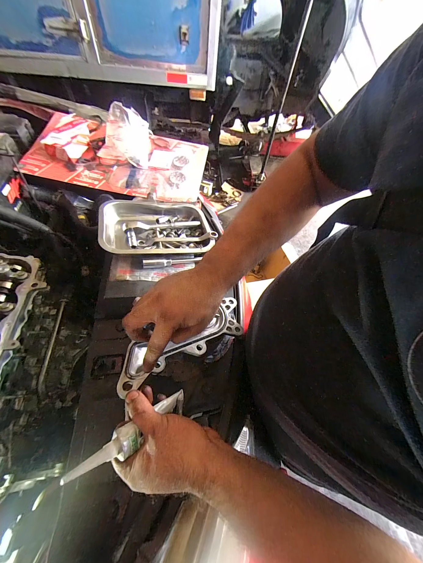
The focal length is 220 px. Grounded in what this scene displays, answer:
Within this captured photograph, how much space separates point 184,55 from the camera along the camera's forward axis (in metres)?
1.639

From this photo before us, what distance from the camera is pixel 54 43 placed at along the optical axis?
1.553 m

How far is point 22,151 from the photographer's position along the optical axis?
2.299ft

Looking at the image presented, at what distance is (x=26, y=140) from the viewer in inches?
27.85

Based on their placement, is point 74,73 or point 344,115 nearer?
point 344,115

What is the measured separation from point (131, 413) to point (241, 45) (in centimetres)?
283.6

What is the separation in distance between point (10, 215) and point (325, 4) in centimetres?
270.0

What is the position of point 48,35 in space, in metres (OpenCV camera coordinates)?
(-1.146, -1.729, 1.521)

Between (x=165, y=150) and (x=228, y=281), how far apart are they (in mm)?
680

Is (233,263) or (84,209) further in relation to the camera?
(84,209)

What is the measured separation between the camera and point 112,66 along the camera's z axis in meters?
1.612

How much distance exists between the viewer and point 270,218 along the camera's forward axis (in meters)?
0.282

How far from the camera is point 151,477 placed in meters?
0.202

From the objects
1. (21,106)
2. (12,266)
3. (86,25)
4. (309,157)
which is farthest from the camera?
(86,25)

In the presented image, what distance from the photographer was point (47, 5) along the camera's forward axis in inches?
54.65

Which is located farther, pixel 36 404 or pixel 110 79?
pixel 110 79

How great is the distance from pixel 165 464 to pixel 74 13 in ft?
8.213

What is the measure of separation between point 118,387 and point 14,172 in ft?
2.410

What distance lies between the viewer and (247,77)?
205.1 cm

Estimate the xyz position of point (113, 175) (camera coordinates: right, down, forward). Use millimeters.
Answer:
(-303, -329, 668)

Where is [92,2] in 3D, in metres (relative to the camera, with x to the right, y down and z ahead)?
(-0.773, -1.807, 1.402)

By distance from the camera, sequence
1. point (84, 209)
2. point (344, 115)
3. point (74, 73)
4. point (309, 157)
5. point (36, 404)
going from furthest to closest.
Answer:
point (74, 73) > point (84, 209) > point (36, 404) > point (309, 157) > point (344, 115)

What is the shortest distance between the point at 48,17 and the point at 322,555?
8.663ft
